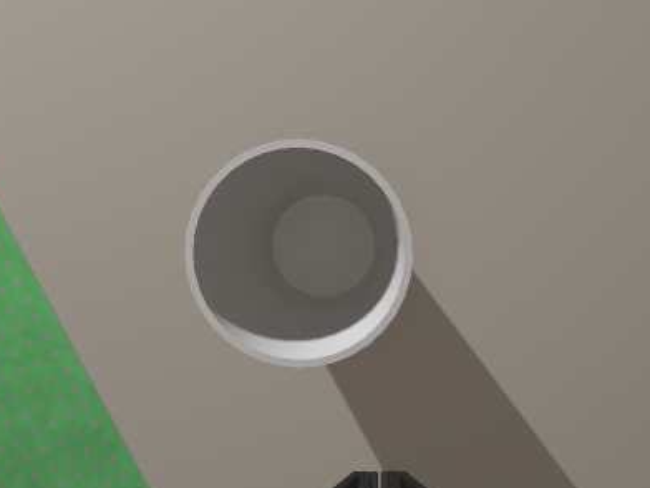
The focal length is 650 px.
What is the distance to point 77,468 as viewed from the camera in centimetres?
123.4

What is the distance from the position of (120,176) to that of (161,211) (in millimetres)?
28

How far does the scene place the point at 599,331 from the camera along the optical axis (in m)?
0.33

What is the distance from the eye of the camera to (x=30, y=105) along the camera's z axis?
0.35 m

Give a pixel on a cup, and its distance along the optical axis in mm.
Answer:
(299, 253), 336 mm

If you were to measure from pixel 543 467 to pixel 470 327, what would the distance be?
0.281ft

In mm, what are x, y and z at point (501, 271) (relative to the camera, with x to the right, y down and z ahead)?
(92, 14, 331)

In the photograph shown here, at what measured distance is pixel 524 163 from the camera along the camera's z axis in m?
0.33

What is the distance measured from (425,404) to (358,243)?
93 mm

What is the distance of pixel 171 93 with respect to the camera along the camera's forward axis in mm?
344

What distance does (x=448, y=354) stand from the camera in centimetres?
33.4

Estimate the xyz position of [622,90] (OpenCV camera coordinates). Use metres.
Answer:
(0.151, -0.078, 0.322)

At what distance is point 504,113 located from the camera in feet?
1.08

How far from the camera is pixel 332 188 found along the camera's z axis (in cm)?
31.2
